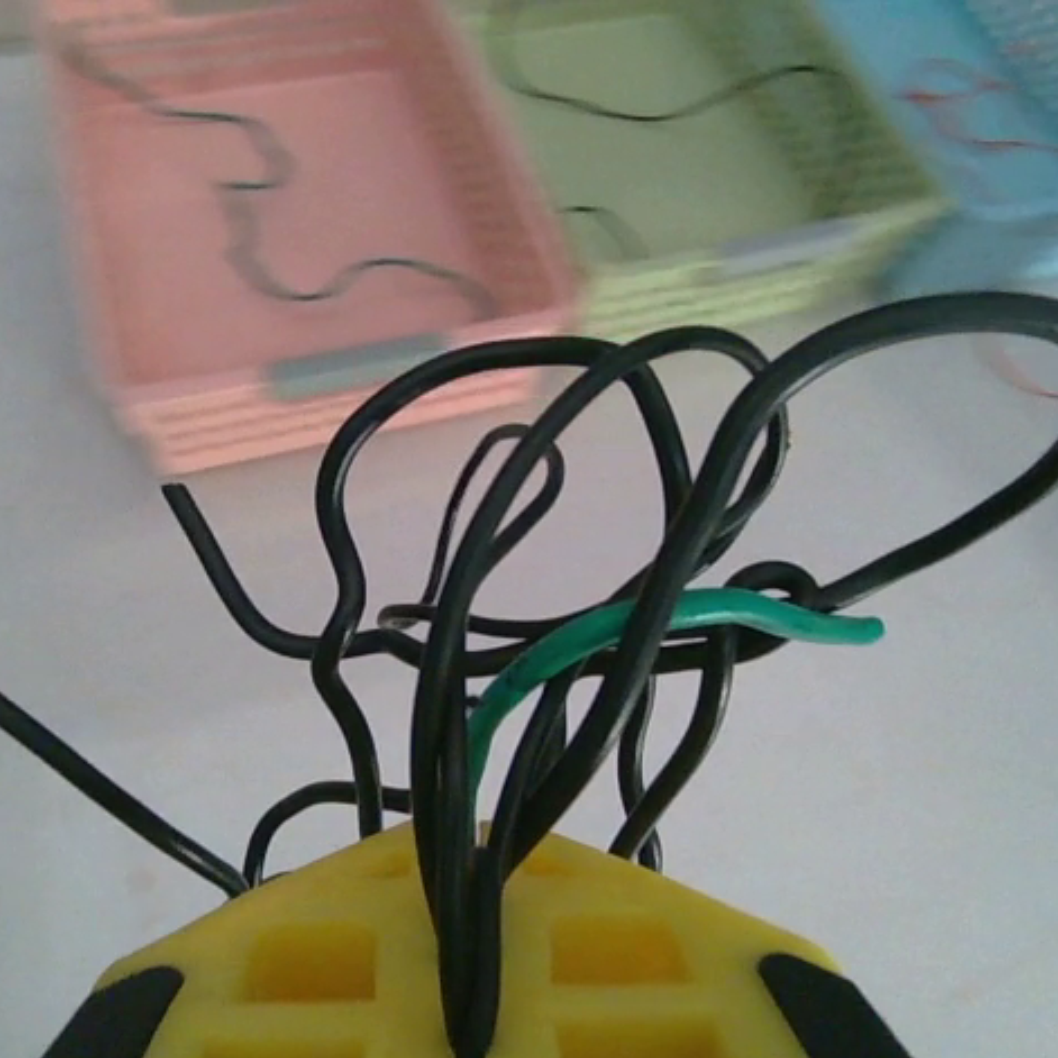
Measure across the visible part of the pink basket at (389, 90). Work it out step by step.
True size ≈ 21.1 cm
Edge pixels: (76, 243), (519, 158)
Apparent size = √((519 - 76)² + (243 - 158)²) = 451 px
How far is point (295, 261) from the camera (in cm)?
48.9
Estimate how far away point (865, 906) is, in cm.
37.3
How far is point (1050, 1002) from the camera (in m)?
0.362
